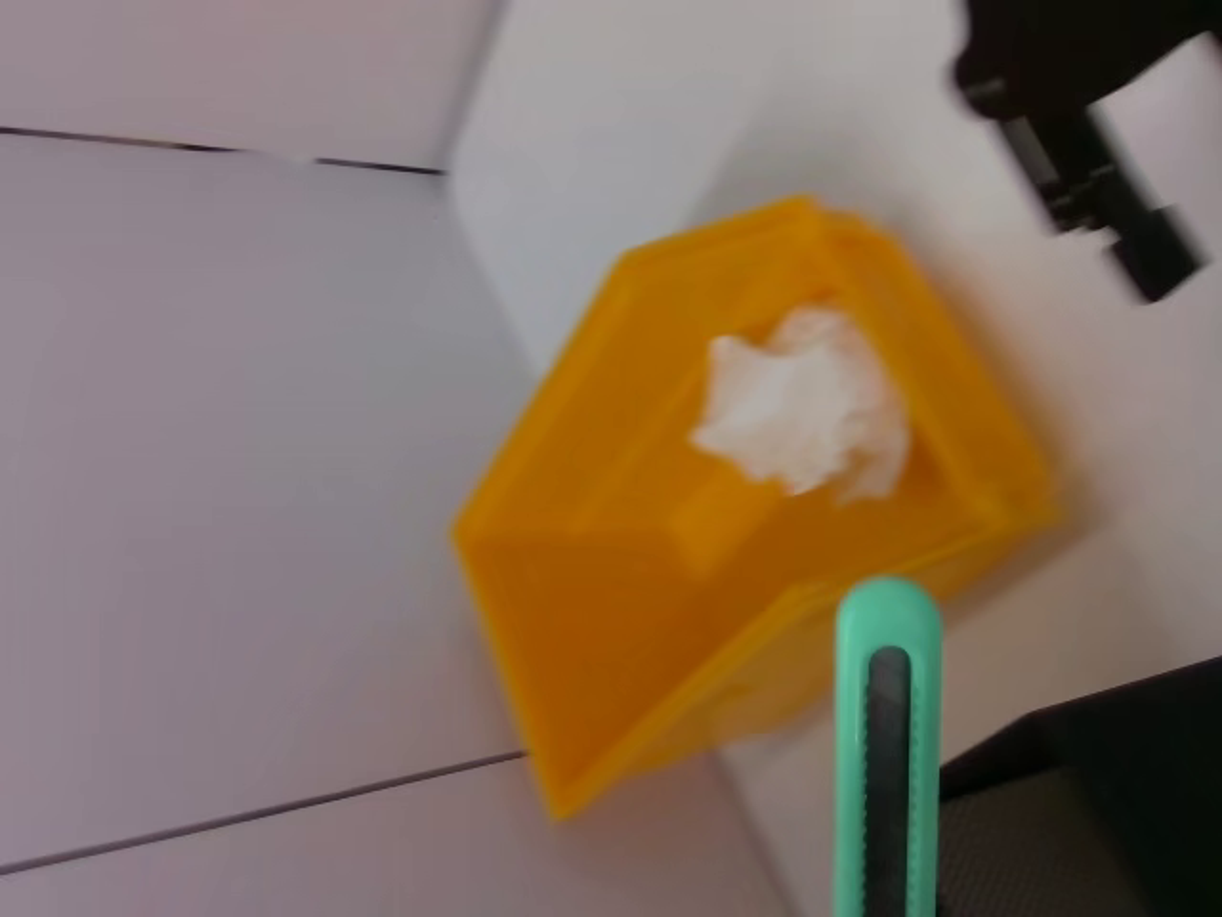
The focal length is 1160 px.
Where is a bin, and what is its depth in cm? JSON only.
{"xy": [631, 631], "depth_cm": 52.8}
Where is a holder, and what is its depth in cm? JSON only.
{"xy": [1117, 805], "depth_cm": 27.9}
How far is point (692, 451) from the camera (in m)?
0.517
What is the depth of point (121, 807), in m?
0.440
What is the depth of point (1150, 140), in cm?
37.0
